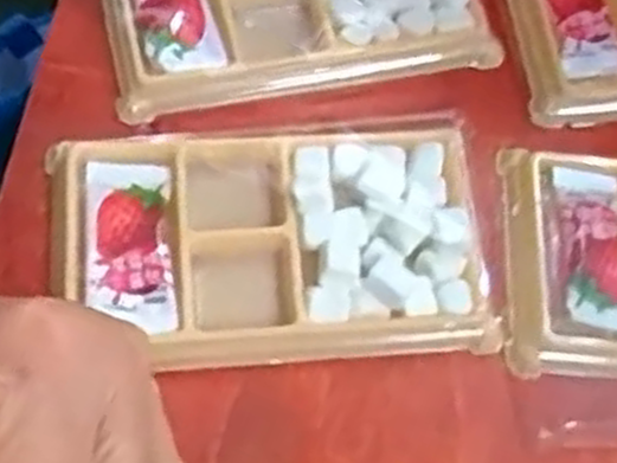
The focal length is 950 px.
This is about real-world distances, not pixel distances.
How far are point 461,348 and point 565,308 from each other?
35mm

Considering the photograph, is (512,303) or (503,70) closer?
(512,303)

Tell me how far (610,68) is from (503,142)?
0.154 feet

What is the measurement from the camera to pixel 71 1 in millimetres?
346

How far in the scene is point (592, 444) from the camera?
0.946ft

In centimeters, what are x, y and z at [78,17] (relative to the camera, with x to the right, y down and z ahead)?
(-8.3, -7.8, 34.3)

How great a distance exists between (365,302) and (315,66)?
8.8 cm

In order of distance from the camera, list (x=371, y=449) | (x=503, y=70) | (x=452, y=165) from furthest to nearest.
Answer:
(x=503, y=70)
(x=452, y=165)
(x=371, y=449)

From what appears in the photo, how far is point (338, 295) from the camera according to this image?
0.961ft

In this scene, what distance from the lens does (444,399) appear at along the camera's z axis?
11.42 inches

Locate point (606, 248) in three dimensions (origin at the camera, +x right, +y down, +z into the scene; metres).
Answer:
(0.096, 0.005, 0.303)

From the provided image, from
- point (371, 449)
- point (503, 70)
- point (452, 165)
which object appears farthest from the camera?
point (503, 70)

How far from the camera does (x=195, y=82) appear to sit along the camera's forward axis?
12.65 inches

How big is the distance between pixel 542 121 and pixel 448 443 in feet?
0.398

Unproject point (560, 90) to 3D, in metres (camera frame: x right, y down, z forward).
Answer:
(0.088, -0.049, 0.329)

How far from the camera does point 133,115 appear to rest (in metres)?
0.322

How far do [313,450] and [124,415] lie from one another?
0.095m

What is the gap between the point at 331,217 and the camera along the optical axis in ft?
0.987

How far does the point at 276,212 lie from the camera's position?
301mm

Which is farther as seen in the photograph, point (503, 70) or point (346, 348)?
point (503, 70)

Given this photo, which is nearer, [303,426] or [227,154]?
[303,426]

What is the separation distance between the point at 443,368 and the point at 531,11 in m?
0.139

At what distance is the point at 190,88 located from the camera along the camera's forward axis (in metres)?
0.322
